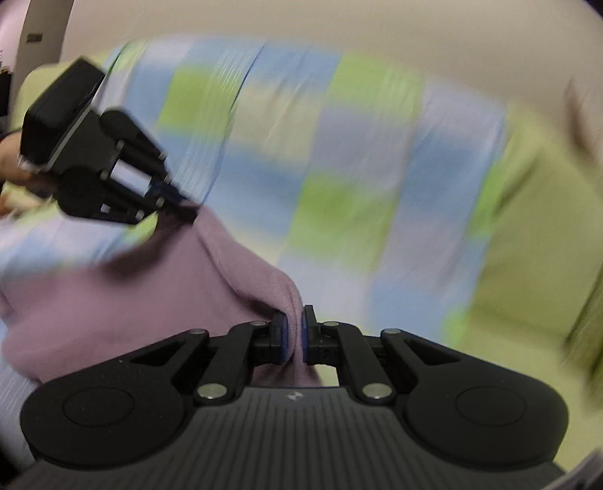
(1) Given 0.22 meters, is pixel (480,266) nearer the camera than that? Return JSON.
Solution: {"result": false}
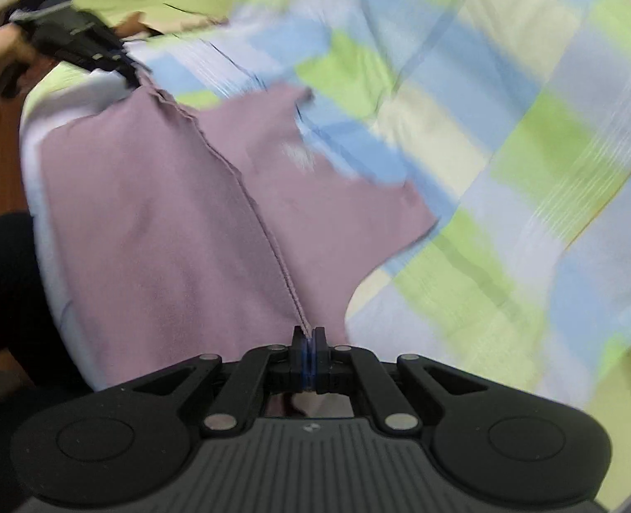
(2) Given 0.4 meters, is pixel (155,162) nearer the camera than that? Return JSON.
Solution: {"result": true}
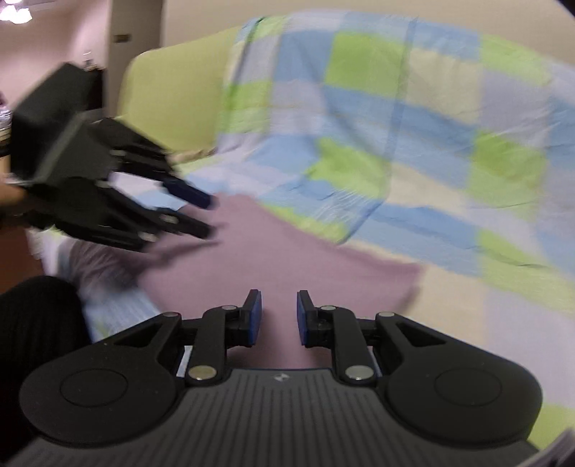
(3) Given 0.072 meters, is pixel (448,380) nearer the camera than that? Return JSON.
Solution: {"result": true}
